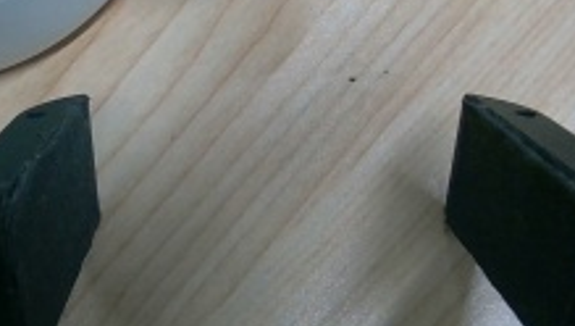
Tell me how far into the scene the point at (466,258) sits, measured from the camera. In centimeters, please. 10.6 cm
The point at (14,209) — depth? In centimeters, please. 6.4 cm
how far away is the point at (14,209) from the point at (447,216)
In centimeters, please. 7.6 cm
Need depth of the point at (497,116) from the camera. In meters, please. 0.087 m
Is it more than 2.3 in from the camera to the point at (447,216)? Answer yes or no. yes
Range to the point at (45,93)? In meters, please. 0.112 m
